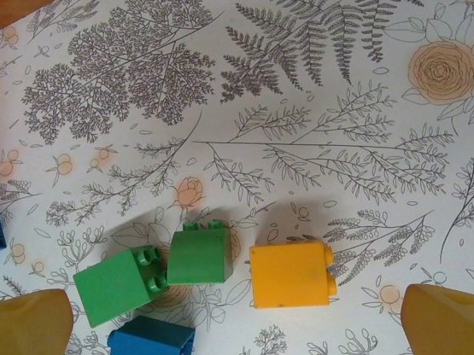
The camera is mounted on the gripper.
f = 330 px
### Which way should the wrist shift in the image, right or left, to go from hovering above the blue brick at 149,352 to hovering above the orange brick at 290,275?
Right.

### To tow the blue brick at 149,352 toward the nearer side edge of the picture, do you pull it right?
No.

